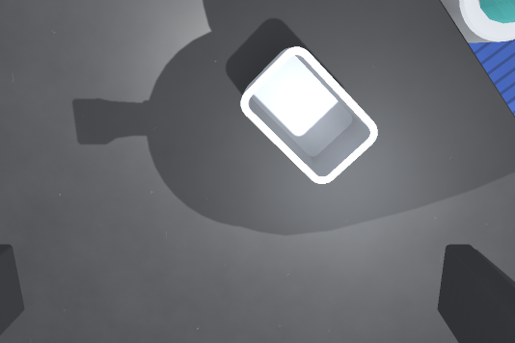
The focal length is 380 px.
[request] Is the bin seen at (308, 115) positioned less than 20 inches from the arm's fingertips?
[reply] Yes
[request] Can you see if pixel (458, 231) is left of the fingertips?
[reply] No
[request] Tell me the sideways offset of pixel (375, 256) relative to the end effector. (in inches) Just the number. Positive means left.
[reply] -5.2
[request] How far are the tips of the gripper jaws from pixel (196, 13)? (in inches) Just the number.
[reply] 13.3
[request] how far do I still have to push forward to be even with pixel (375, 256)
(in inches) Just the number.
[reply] 12.7
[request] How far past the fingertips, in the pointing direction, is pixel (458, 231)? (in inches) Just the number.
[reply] 12.7
